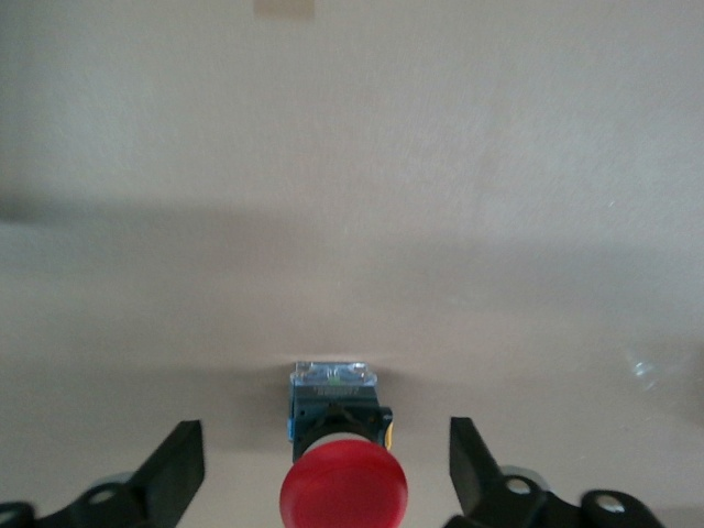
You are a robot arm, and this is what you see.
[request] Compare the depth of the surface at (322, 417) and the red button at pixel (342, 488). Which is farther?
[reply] The surface at (322, 417)
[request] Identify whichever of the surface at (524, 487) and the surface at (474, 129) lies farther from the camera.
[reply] The surface at (474, 129)
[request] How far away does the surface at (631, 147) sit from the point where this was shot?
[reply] 19.3 centimeters
